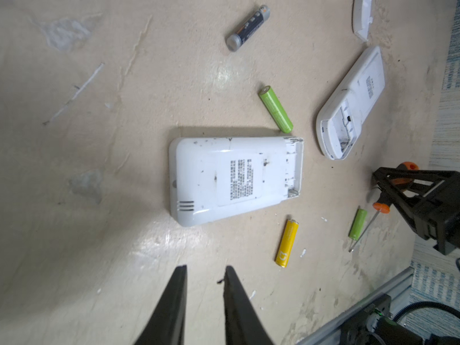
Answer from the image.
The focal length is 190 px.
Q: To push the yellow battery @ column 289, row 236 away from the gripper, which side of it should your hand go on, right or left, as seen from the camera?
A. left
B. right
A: A.
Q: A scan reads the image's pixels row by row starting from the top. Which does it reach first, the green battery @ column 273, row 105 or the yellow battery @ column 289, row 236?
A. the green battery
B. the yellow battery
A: A.
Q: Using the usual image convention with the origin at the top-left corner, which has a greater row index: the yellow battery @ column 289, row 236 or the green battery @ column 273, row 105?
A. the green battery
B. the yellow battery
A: B.
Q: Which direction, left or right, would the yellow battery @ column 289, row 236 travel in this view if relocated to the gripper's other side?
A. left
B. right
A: A.
